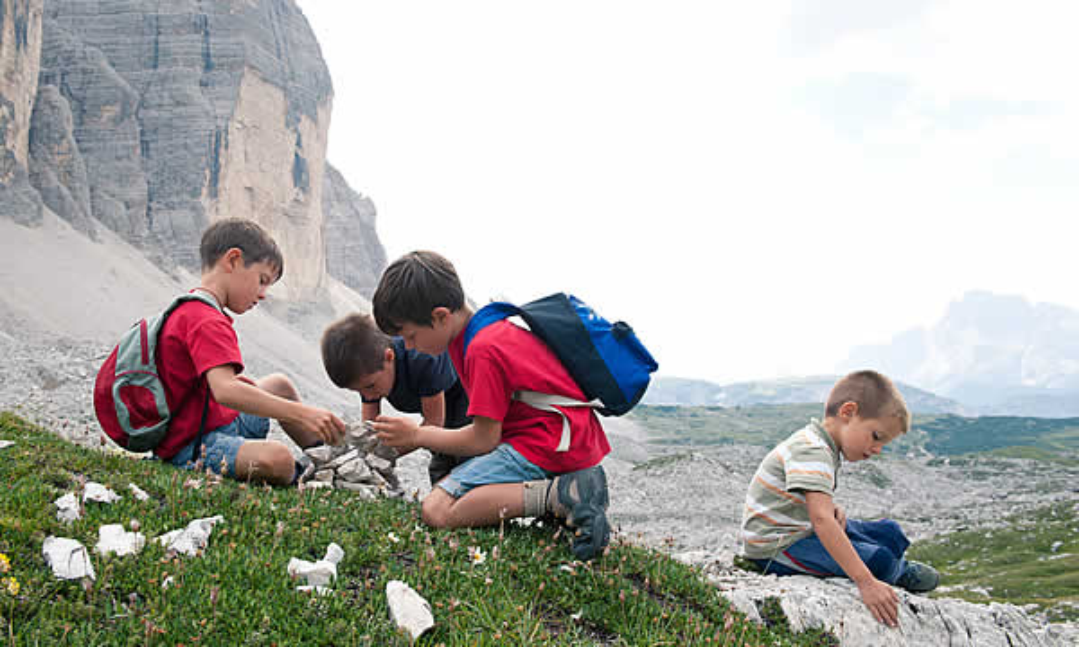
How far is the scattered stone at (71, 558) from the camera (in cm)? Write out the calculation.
Endpoints: (43, 558), (90, 558)
Real size ≈ 30.0 cm
Size in pixels = 90 - 43 = 47 px
Focal length ≈ 630 px
Distance from the camera = focal length · real size / size in pixels = 630 · 30.0 / 47 = 402.1 cm
